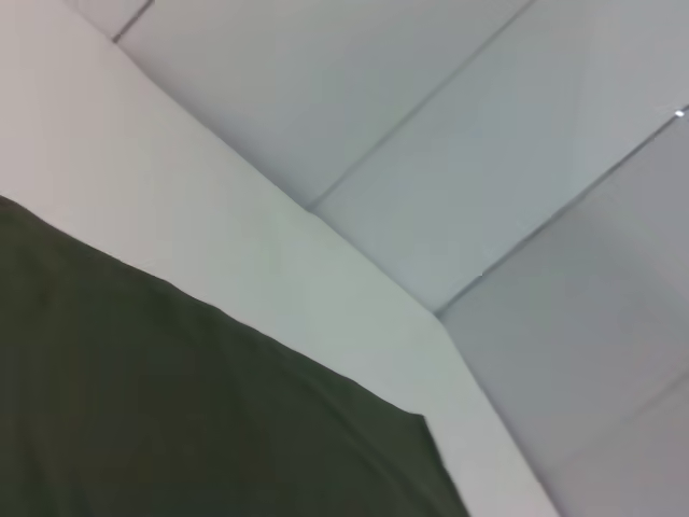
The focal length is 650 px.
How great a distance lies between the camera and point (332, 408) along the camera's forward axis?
59.0 centimetres

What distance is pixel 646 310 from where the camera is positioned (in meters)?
1.030

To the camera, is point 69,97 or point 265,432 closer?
point 265,432

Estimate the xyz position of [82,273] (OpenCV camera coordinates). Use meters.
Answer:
(-0.164, 0.006, 0.426)

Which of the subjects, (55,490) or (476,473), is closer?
(55,490)

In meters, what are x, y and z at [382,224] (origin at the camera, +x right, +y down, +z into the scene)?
(0.077, -0.065, 1.105)

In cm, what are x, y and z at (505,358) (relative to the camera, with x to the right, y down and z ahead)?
(29.2, 16.6, 114.6)

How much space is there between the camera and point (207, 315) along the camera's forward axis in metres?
0.526

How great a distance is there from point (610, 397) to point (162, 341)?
78.8cm

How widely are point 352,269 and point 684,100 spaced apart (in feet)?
2.095

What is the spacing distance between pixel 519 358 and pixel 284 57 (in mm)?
631

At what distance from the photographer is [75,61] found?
682 mm

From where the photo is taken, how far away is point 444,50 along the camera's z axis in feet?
3.110

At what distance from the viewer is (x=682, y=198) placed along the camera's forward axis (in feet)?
3.529

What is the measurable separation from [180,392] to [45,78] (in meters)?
0.346

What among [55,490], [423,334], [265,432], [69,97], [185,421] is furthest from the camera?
[423,334]

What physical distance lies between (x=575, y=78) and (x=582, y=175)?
192 mm

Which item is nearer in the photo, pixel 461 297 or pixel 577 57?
pixel 577 57

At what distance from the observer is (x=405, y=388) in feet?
2.660

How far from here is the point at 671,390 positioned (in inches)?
37.66

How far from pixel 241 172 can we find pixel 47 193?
0.440 m

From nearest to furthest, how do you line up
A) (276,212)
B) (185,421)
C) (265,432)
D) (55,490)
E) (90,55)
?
(55,490), (185,421), (265,432), (90,55), (276,212)

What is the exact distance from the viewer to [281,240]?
824mm
